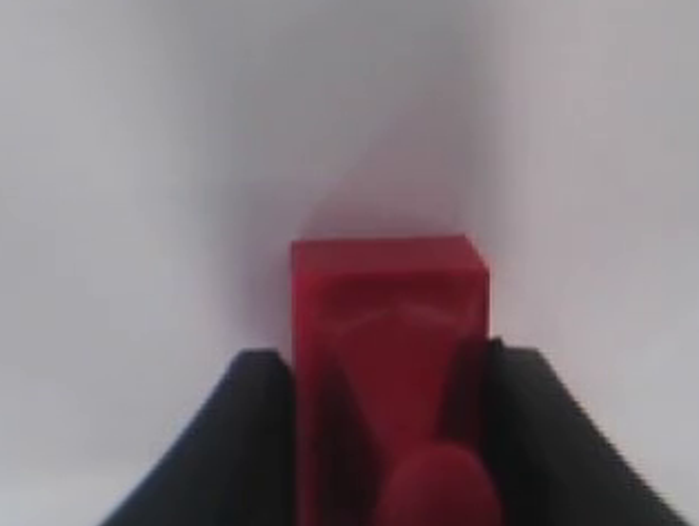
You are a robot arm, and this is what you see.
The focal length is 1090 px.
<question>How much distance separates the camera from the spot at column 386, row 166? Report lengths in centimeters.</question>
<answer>~13.2 cm</answer>
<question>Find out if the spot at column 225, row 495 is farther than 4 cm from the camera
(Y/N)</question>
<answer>Y</answer>
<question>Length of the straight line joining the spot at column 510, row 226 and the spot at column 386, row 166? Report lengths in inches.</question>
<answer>~0.7 in</answer>
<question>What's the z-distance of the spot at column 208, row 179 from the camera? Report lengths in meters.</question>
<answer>~0.132 m</answer>
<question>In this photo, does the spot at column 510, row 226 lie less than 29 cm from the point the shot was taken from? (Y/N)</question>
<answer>Y</answer>
